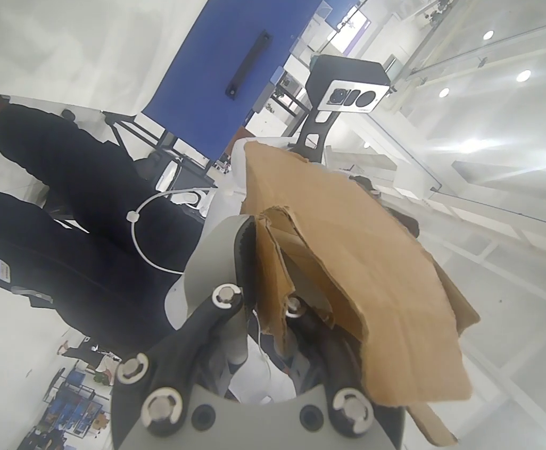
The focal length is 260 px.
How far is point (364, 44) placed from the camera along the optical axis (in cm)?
572.6

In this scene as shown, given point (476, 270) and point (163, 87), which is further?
point (476, 270)

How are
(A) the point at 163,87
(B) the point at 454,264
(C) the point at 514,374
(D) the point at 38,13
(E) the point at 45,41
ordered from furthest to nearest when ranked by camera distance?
1. (B) the point at 454,264
2. (C) the point at 514,374
3. (A) the point at 163,87
4. (E) the point at 45,41
5. (D) the point at 38,13

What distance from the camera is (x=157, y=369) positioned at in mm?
65

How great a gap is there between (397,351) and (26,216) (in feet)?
2.85

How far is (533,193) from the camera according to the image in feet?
14.32

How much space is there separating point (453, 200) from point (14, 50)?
21.944 feet

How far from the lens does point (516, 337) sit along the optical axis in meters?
4.15

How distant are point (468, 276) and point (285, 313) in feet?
21.58

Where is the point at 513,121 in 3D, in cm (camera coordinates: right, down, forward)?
(404.1, -175.2, 425.3)

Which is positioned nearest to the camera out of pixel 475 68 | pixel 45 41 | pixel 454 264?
pixel 45 41

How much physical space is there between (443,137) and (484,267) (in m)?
2.76

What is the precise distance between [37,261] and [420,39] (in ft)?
24.93

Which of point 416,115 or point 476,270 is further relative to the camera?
point 416,115

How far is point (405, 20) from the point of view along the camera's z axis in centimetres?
557.7

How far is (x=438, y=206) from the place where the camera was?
578.1 cm

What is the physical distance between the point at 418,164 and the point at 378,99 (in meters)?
6.63

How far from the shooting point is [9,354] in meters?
2.19

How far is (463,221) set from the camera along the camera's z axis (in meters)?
5.47

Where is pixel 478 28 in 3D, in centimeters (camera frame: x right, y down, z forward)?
(385.0, -368.5, 472.3)

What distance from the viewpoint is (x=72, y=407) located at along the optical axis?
4106 mm

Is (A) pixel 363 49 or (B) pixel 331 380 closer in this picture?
(B) pixel 331 380

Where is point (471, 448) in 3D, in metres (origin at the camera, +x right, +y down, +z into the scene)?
(3.185, 3.553, 3.638)
